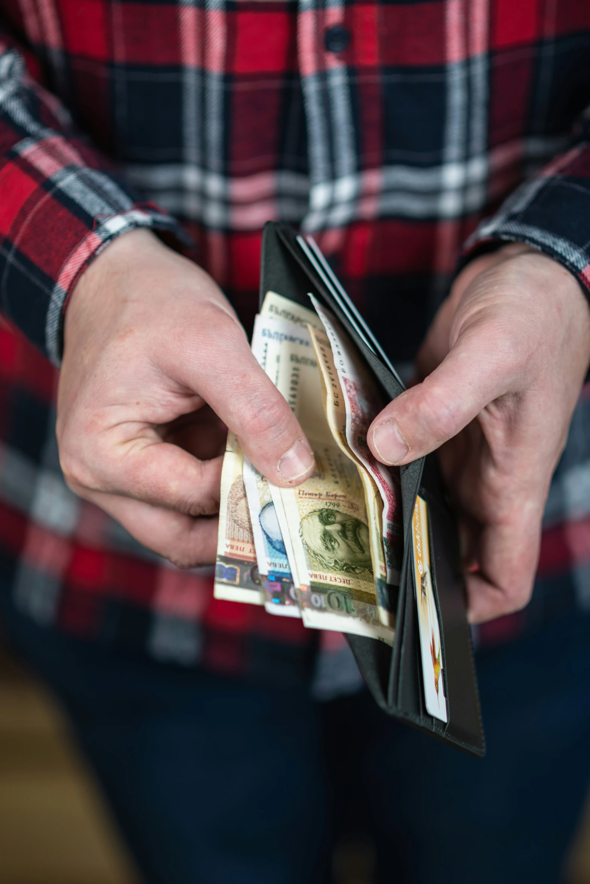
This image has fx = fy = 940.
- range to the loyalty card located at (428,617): 31.3 cm.
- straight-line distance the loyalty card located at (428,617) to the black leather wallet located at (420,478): 4.7 cm.
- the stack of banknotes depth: 34.5 cm.
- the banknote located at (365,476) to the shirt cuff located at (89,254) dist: 12.9 cm.
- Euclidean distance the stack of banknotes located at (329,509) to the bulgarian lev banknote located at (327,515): 0.2 cm.
